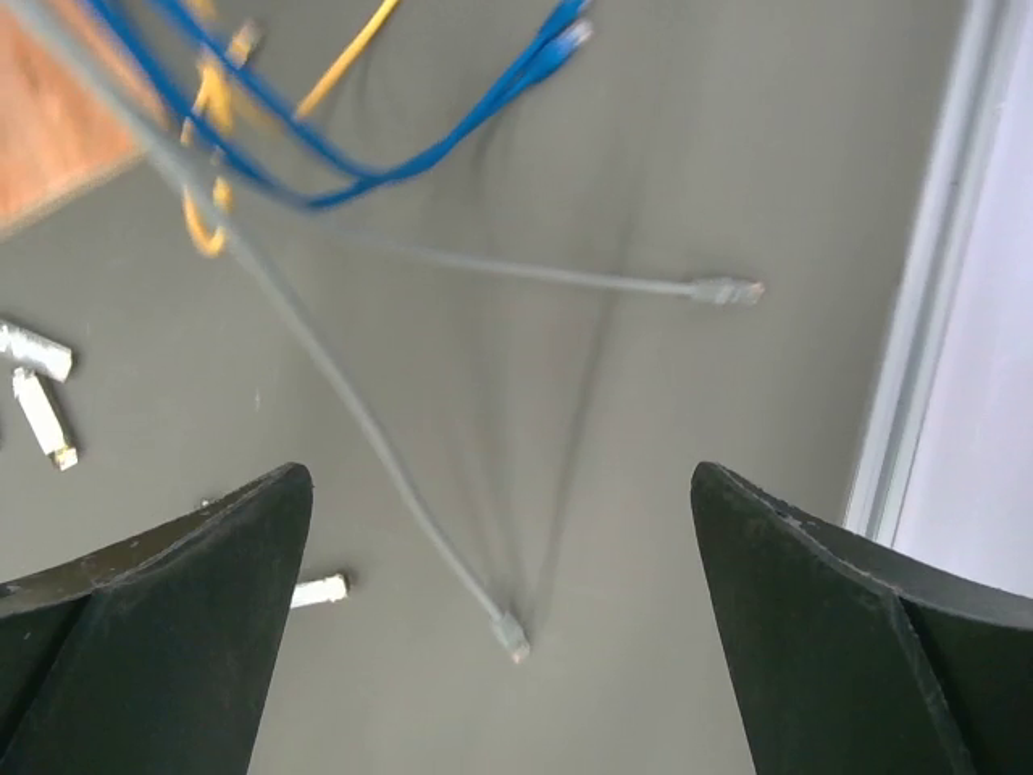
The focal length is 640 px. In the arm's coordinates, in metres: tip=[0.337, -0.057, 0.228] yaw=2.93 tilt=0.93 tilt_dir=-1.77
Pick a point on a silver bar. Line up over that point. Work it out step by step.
Silver bar: pixel (29, 391)
Spot straight below the gripper: (508, 449)
Error right in the image ≈ -0.280 m
Error up in the image ≈ 0.030 m
Image right, in the arm's axes = (cos(yaw), sin(yaw)) = (cos(2.93), sin(2.93)) = (-0.978, 0.210)
Image up, in the arm's axes = (-sin(yaw), cos(yaw)) = (-0.210, -0.978)
Move = error right · image right + error up · image up = -0.280 · (-0.978, 0.210) + 0.030 · (-0.210, -0.978) = (0.268, -0.088) m
Target = tip + move = (0.337, -0.057) + (0.268, -0.088) = (0.605, -0.145) m
Distance to move = √(0.268² + (-0.088)²) = 0.282 m
Already lined up (within 0.02 m)? 0.282 ≥ 0.02, so no
